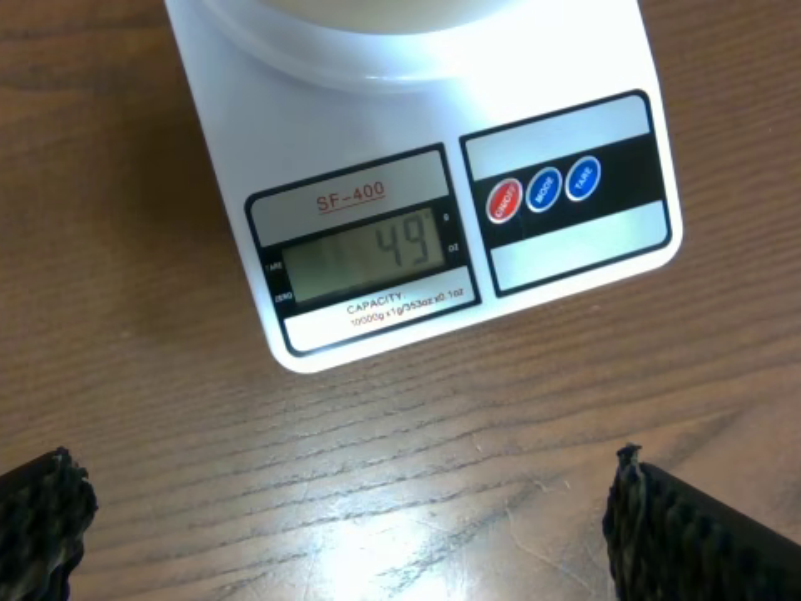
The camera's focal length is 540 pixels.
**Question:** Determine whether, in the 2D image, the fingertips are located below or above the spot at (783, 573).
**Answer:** The fingertips appear above the spot at (783, 573) in the 2D image.

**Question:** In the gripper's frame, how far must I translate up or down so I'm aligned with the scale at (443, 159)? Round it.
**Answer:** You'd move 4 cm up.

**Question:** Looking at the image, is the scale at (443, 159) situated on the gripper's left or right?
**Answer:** The answer is right.

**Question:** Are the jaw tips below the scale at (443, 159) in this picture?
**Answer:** Yes.

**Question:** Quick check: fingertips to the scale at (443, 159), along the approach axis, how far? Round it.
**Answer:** 11 cm more.

